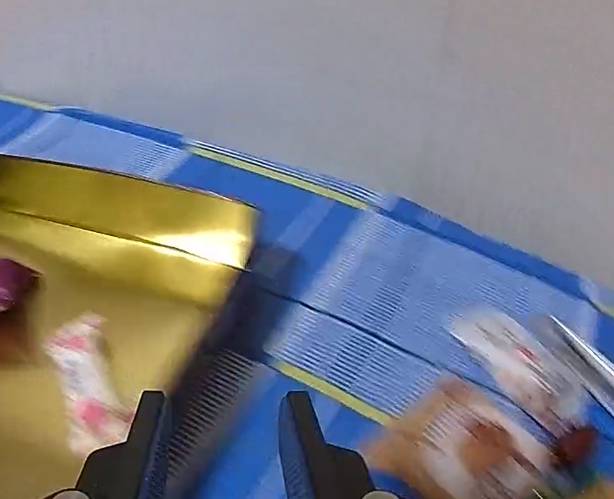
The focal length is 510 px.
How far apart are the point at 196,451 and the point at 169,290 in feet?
0.357

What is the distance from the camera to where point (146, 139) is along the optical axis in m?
0.434

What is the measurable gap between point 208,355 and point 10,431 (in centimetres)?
11.2

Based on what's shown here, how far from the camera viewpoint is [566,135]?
0.342 metres

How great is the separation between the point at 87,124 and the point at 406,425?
40.2cm

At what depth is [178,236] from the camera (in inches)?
12.62

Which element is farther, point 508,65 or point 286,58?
point 286,58

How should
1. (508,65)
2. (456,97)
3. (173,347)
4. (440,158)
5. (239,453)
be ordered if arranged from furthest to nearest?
1. (440,158)
2. (456,97)
3. (508,65)
4. (173,347)
5. (239,453)

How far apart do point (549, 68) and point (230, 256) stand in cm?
26.0

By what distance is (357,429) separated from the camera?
0.240 m

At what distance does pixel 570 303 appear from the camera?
32.4 cm

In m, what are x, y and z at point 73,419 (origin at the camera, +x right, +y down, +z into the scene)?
(-0.102, 0.076, 0.202)

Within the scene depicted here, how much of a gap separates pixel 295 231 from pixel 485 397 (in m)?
0.171

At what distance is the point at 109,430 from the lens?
0.200m

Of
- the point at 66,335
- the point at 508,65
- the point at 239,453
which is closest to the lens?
the point at 239,453

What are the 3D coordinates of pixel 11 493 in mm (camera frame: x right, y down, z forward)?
(-132, 113, 187)

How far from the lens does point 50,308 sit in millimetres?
276

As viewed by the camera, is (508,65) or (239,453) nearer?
(239,453)

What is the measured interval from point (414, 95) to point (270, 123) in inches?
5.30

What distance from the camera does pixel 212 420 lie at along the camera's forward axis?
23.3 centimetres

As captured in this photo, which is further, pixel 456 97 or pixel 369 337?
pixel 456 97

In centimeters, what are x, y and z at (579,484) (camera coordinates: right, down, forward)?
(14.2, 11.3, 21.2)

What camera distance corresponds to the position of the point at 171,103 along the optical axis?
0.480 meters
